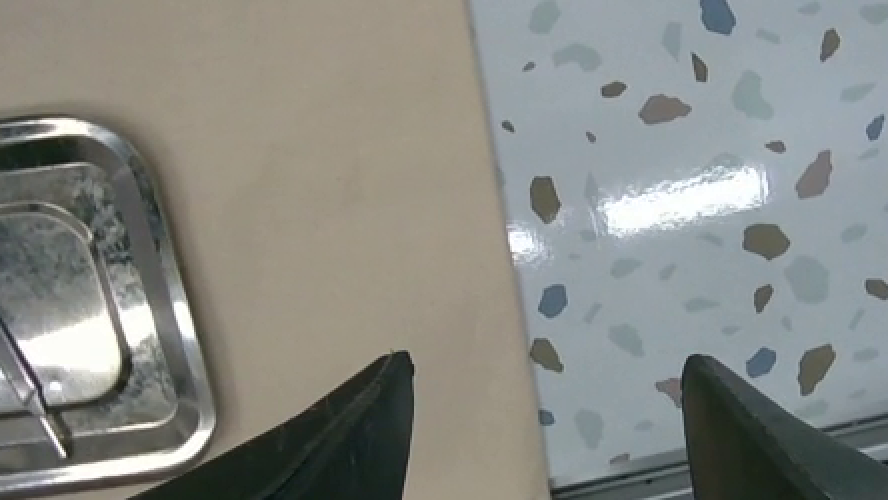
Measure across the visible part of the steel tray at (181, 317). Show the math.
Real size ≈ 16.6 cm
Opposite edges: (19, 121), (60, 490)
Size in the image = √((60 − 19)² + (490 − 121)²) = 371 px
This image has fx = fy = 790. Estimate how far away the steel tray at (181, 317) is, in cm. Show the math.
Distance = focal length × real size / size in the image = 790 × 16.6 / 371 = 35.3 cm
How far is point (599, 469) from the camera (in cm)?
37.5
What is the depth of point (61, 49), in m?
0.306
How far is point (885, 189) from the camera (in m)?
0.340
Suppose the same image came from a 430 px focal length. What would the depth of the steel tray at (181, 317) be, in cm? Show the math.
Distance = focal length × real size / size in the image = 430 × 16.6 / 371 = 19.2 cm
